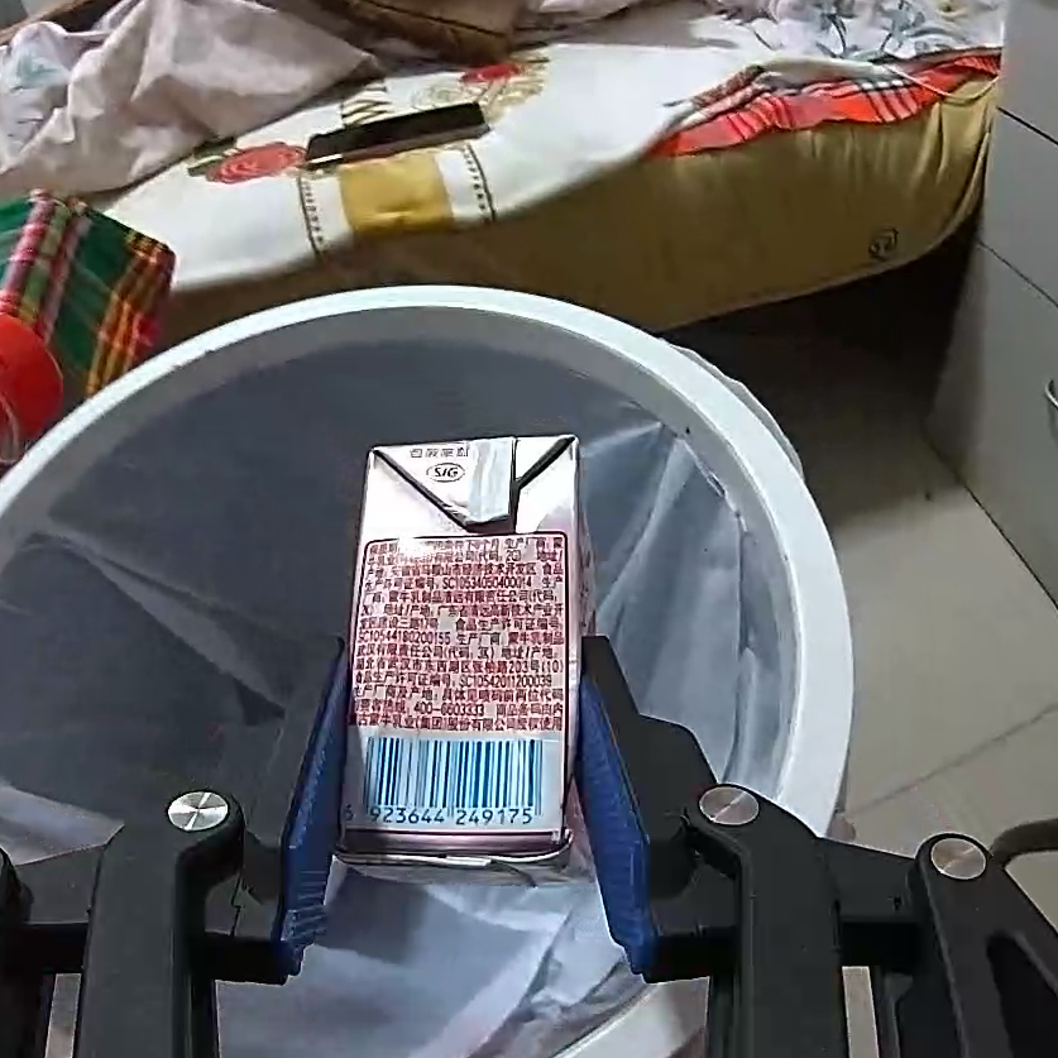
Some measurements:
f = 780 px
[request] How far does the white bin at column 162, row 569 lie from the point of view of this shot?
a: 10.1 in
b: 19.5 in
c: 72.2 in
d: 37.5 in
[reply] a
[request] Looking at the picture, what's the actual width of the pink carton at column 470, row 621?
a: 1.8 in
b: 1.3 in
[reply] b
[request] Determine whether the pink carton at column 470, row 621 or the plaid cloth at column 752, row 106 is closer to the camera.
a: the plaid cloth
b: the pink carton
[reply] b
